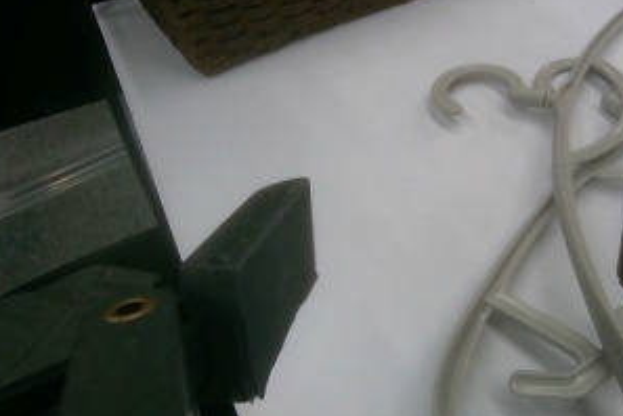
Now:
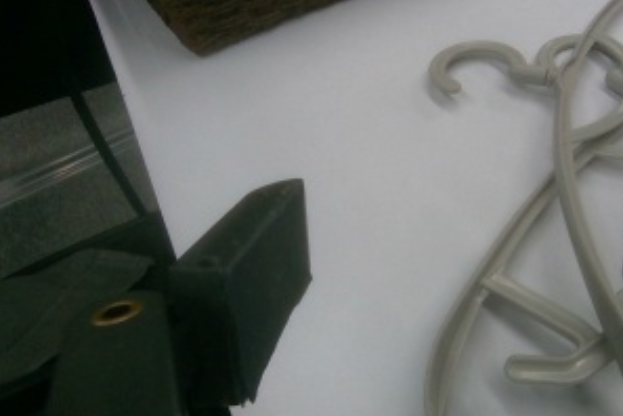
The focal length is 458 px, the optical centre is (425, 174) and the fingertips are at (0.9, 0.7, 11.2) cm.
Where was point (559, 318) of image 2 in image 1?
[560, 334]
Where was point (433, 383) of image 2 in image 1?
[441, 398]
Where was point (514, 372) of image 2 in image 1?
[518, 387]
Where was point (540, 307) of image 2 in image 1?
[541, 324]
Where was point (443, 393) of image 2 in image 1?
[450, 408]
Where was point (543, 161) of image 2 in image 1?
[543, 182]
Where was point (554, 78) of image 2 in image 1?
[552, 101]
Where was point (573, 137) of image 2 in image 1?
[572, 158]
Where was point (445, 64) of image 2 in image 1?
[447, 86]
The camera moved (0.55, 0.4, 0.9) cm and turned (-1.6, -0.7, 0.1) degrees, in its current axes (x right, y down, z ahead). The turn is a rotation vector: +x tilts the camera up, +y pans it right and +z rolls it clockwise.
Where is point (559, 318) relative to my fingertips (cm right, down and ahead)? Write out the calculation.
Match in image 1: (560, 334)
Lens distortion: small
With the camera's turn undone = (560, 334) rotated by (1.6, 0.7, -0.1) degrees = (565, 320)
Parallax in x = 565 - 559 = 6 px, too small to triangulate
Depth by eye ~ 18.7 cm
Right of the camera = (x - centre x) * depth / focal length = (559 - 425) * 18.7 / 458 = 5.5 cm
Down from the camera = (y - centre y) * depth / focal length = (318 - 174) * 18.7 / 458 = 5.9 cm
From the fingertips = (right, down, depth) - fingertips = (5.5, 5.9, 18.7) - (0.9, 0.7, 11.2) = (4.6, 5.2, 7.5) cm
Between the fingers? no
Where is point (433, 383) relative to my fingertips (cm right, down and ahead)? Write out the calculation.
Match in image 1: (441, 398)
Lens distortion: small
With the camera's turn undone = (441, 398) rotated by (1.6, 0.7, -0.1) degrees = (447, 382)
Parallax in x = 447 - 433 = 14 px
Pixels from centre = 447 - 425 = 22 px
Depth = (focal length * move right - pixels from centre * move ahead) / parallax = (458 * 0.55 - 22 * 0.9) / 14 = (251.9 - 19.8) / 14 = 232.1 / 14 = 16.6 cm
Right of the camera = (x - centre x) * depth / focal length = (433 - 425) * 16.6 / 458 = 0.3 cm
Down from the camera = (y - centre y) * depth / focal length = (383 - 174) * 16.6 / 458 = 7.6 cm
From the fingertips = (right, down, depth) - fingertips = (0.3, 7.6, 16.6) - (0.9, 0.7, 11.2) = (-0.6, 6.9, 5.4) cm
Between the fingers? no
